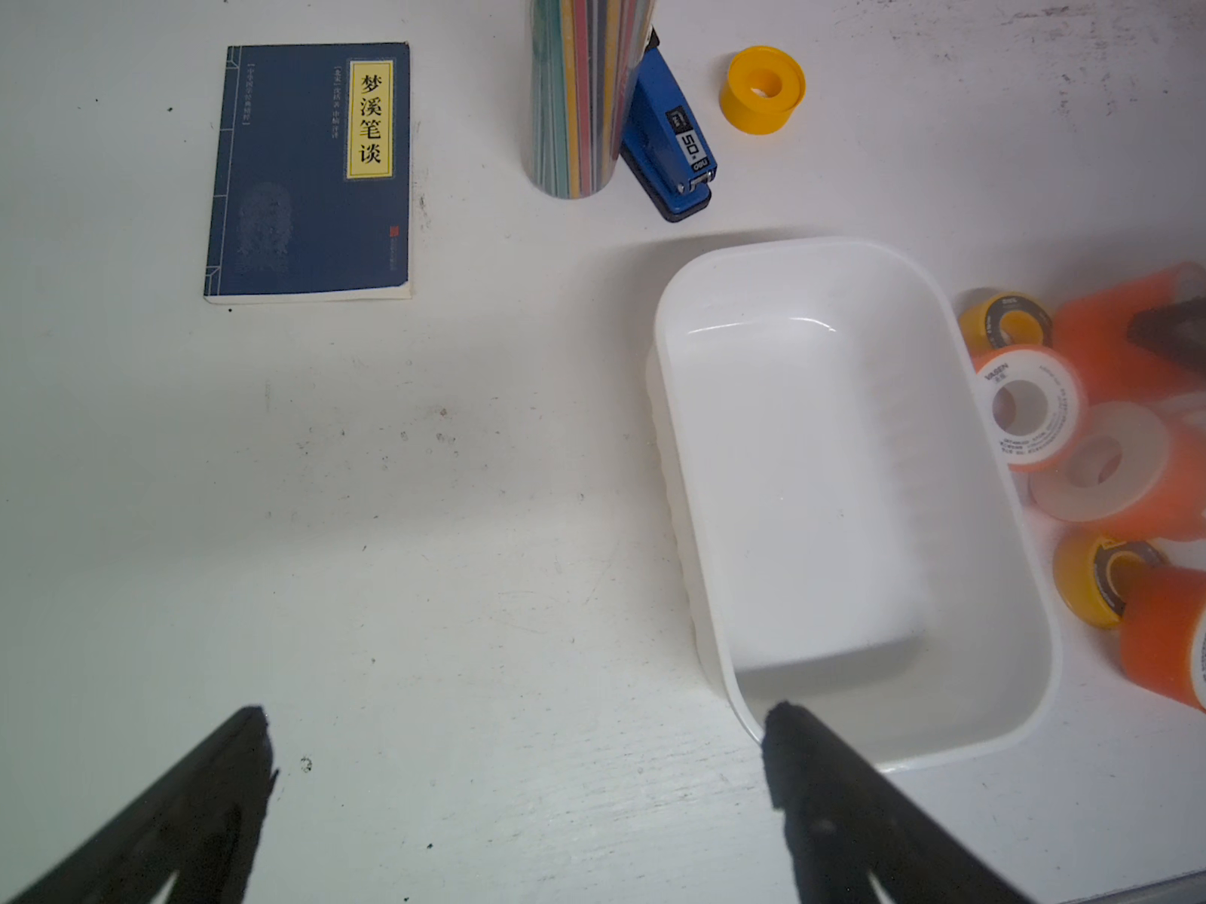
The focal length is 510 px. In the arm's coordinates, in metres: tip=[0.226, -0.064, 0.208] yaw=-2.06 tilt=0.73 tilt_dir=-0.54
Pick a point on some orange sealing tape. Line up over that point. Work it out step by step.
Orange sealing tape: at (1122, 371)
Spot straight below the gripper: (516, 637)
Offset right in the image ≈ 0.350 m
Offset up in the image ≈ 0.139 m
Image right, in the arm's axes = (cos(yaw), sin(yaw)) = (cos(-2.06), sin(-2.06)) = (-0.470, -0.883)
Image up, in the arm's axes = (-sin(yaw), cos(yaw)) = (0.883, -0.470)
Move = offset right × image right + offset up × image up = 0.350 × (-0.470, -0.883) + 0.139 × (0.883, -0.470) = (-0.042, -0.374) m
New position = tip + move = (0.226, -0.064) + (-0.042, -0.374) = (0.184, -0.438) m
Length of the move = √((-0.042)² + (-0.374)²) = 0.376 m
Lined up already (within 0.02 m)? 0.376 ≥ 0.02, so no
